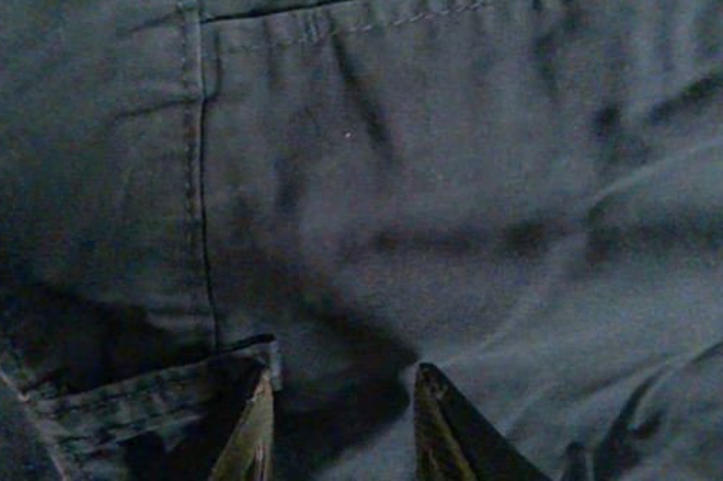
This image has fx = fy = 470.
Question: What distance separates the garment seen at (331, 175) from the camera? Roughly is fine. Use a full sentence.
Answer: Looking through the camera, the garment seen at (331, 175) is about 10 centimeters away.

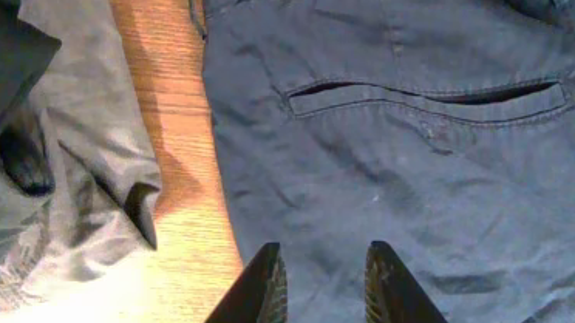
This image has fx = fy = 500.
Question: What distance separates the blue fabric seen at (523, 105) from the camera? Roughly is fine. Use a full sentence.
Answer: Looking through the camera, the blue fabric seen at (523, 105) is about 22 centimeters away.

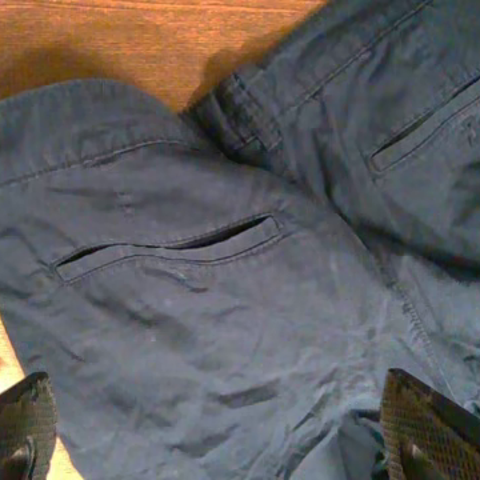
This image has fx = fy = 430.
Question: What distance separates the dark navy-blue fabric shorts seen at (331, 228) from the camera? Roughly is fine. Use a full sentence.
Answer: Looking through the camera, the dark navy-blue fabric shorts seen at (331, 228) is about 23 centimeters away.

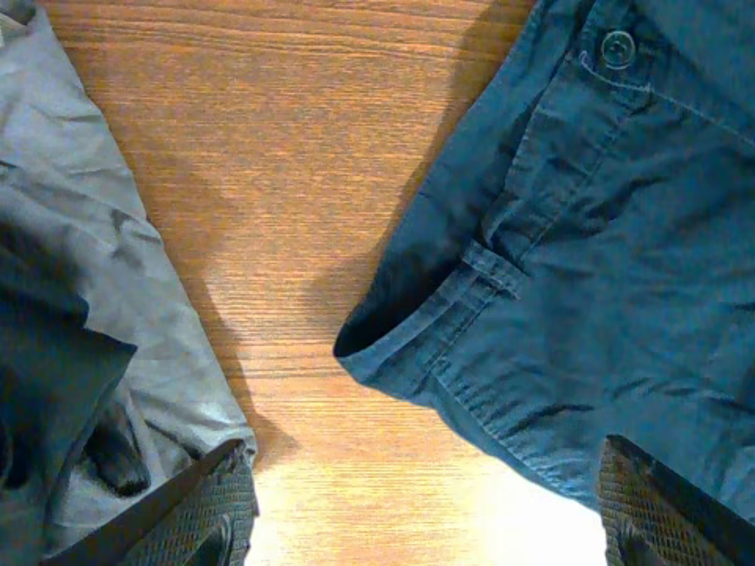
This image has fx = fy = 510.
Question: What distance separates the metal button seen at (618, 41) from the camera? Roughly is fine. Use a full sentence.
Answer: Looking through the camera, the metal button seen at (618, 41) is about 22 centimeters away.

